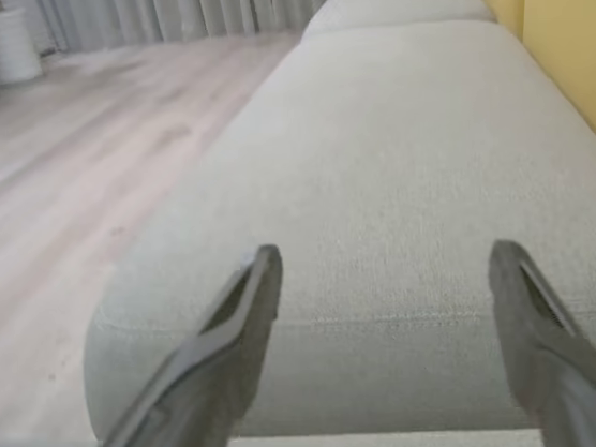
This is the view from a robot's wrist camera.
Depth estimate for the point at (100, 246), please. 1.31 m
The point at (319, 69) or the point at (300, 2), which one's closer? The point at (319, 69)
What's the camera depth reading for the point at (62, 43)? 3.66 m
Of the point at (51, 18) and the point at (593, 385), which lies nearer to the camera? The point at (593, 385)
